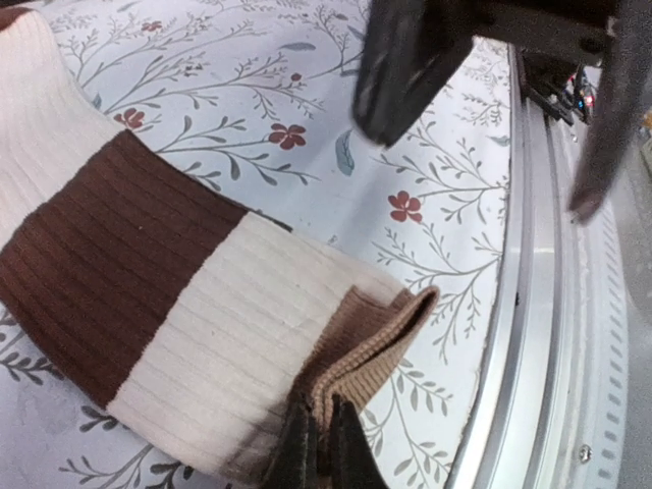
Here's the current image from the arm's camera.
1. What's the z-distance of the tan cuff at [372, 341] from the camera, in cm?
It's 9.3 cm away.
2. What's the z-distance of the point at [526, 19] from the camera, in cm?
It's 8.7 cm away.
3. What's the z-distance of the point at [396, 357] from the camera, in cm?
It's 9.8 cm away.
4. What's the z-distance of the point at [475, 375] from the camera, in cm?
It's 12.4 cm away.
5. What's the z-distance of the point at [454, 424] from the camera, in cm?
It's 11.2 cm away.
